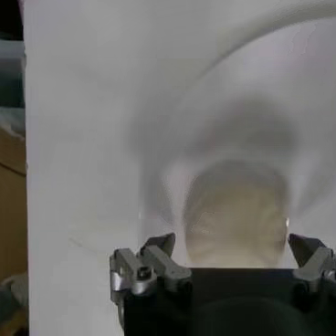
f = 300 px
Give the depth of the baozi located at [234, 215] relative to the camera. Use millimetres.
Somewhere near 236 mm.
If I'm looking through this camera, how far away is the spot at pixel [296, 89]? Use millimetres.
Maybe 217 mm.
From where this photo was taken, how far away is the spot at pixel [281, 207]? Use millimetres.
It's roughly 228 mm from the lens.
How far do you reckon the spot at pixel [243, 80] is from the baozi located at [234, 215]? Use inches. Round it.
Looks like 4 in.
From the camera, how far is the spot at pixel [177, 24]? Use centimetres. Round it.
About 24 cm from the camera.
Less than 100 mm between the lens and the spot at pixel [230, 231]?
no
